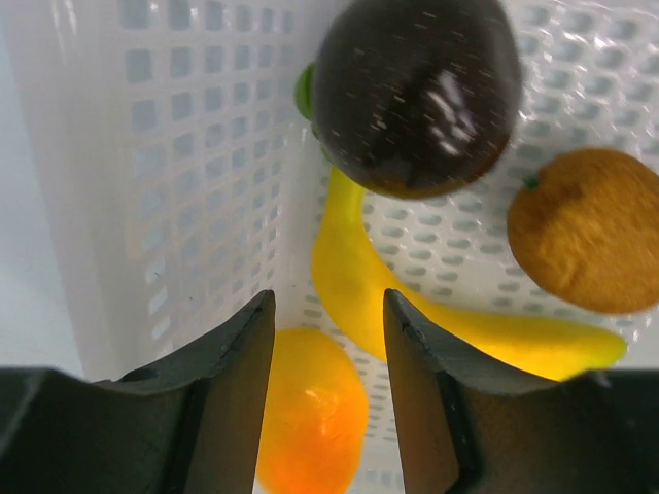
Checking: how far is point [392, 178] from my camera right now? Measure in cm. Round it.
11 centimeters
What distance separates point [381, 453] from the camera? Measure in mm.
269 millimeters
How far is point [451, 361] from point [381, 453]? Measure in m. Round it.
0.22 meters
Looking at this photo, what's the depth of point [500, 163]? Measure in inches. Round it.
7 inches
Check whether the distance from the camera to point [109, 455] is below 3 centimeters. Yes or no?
no
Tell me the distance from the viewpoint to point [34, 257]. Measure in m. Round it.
0.22 meters
